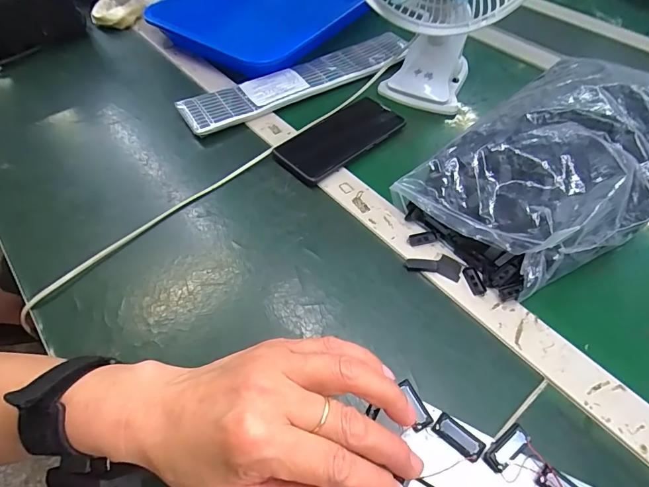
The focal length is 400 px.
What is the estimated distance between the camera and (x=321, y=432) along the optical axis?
188mm

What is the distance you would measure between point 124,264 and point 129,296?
41 millimetres

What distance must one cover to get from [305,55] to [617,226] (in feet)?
1.492

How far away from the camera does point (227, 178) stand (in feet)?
1.464

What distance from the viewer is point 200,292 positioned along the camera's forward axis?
1.203ft

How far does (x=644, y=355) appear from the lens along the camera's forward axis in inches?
13.01

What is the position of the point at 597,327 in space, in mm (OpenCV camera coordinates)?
(237, 73, 345)

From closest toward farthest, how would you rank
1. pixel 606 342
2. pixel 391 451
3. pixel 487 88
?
1. pixel 391 451
2. pixel 606 342
3. pixel 487 88

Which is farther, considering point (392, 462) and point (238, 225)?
point (238, 225)

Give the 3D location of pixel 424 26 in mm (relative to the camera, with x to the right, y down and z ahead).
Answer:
(114, -247, 451)

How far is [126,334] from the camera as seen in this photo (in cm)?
34.1

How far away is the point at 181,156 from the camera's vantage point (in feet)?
1.549

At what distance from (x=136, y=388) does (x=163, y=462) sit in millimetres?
47

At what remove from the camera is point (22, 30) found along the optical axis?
590 millimetres

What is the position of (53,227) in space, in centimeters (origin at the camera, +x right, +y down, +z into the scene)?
(-28.5, -1.7, 41.7)

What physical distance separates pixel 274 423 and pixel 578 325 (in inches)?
11.71

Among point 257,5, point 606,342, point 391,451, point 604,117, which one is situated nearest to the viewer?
point 391,451

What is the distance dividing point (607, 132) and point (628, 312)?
17.2 cm

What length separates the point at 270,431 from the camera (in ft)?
0.571

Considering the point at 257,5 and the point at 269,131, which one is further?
the point at 257,5

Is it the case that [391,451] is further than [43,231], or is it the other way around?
[43,231]

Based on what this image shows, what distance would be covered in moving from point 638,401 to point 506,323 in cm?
10.5

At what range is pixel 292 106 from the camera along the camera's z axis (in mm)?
529
